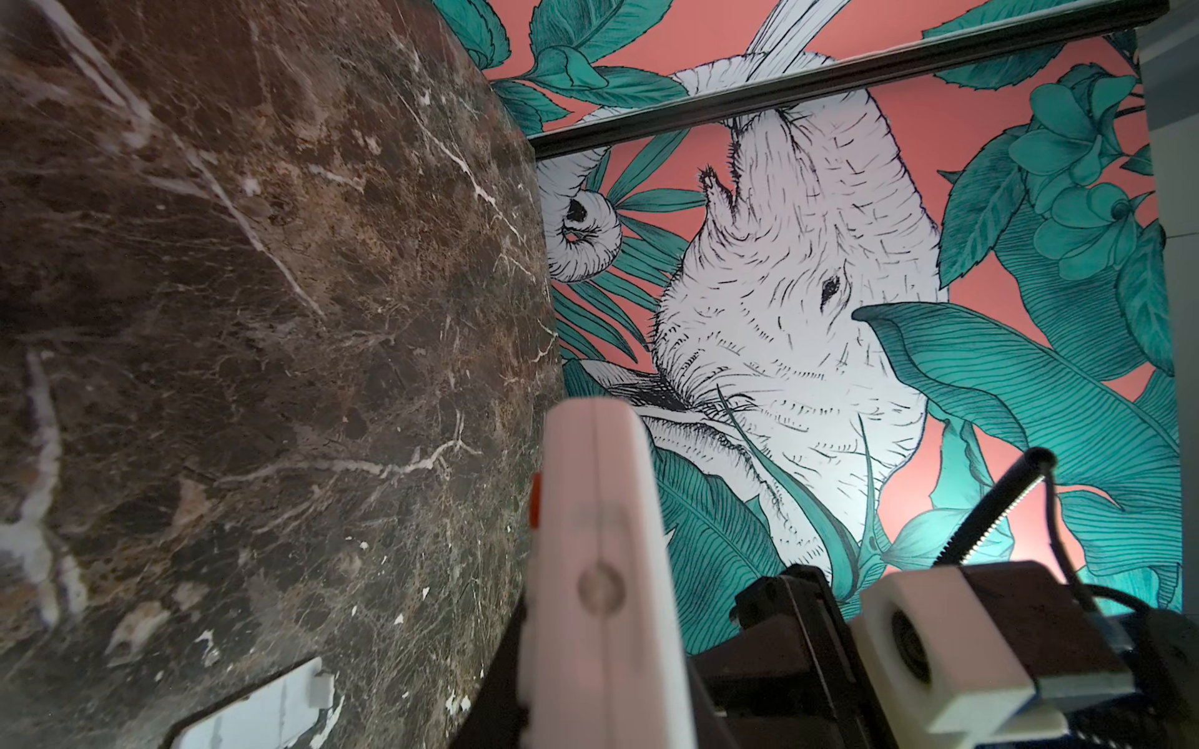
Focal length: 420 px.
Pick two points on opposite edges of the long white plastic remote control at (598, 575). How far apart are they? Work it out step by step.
Real size: about 2.2 cm
Edges: (525, 582), (669, 570)
Size in pixels = sqrt((669 - 525)^2 + (582 - 570)^2) = 144 px
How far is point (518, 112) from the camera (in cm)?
67.4
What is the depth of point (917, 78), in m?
0.680
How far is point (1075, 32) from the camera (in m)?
0.631
